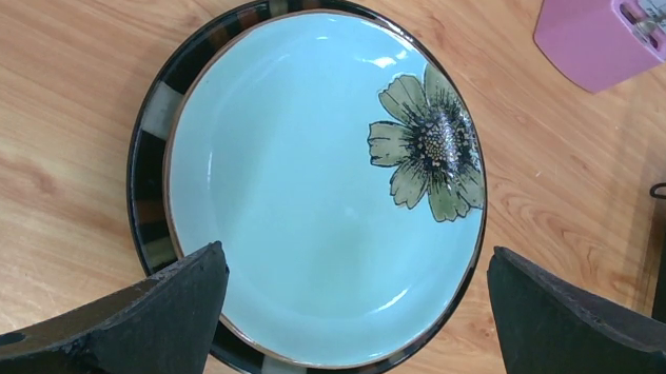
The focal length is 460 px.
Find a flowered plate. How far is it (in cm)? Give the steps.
Location: (324, 176)
Edges: (189, 39), (429, 338)
Size in pixels = sqrt((429 - 189)**2 + (338 - 39)**2) = 383 px
Physical size ~ 21.4 cm
Depth = focal length * physical size / size in pixels = 460 * 21.4 / 383 = 25.7 cm
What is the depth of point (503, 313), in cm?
13.3
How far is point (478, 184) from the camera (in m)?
0.30
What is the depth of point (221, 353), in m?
0.22
